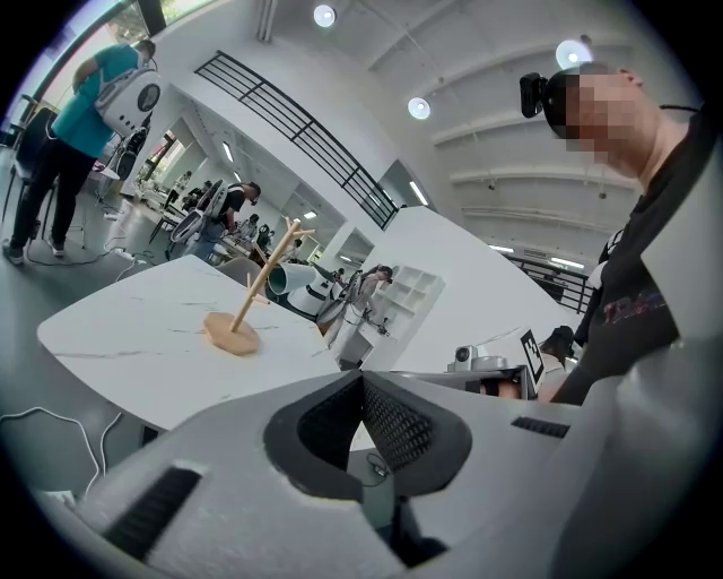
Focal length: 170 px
The distance from the camera to the mug tree at pixel (233, 335) is 0.36 m.
In the real scene, point (311, 356) and the mug tree at pixel (233, 335) are separated by 0.27 m, point to point.
Measured from the camera, point (463, 303) is 2.04 m away.
The actual distance between point (384, 239) and point (281, 352) is close to 3.82 m.
Between point (517, 314) and point (463, 303), the distance is 0.68 m.
Taking depth into account, point (280, 165) and point (440, 279) are 3.77 m apart.
Point (440, 279) lies at roughly 2.33 m from the camera.
